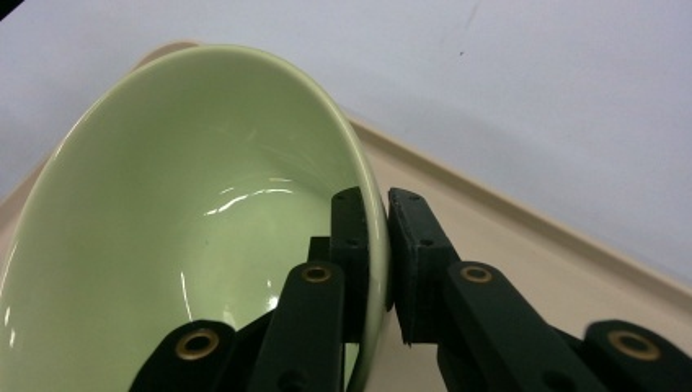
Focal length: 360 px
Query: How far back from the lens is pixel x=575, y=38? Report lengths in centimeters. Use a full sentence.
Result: The distance between the lens and pixel x=575, y=38 is 19 cm.
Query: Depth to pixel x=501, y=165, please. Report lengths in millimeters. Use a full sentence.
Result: In camera coordinates, pixel x=501, y=165 has a depth of 174 mm.
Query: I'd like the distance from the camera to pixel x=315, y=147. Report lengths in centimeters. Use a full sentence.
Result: The estimated depth of pixel x=315, y=147 from the camera is 10 cm.
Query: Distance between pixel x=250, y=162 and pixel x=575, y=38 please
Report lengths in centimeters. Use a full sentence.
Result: The actual distance between pixel x=250, y=162 and pixel x=575, y=38 is close to 19 cm.
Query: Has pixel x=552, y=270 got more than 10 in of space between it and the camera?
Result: No.
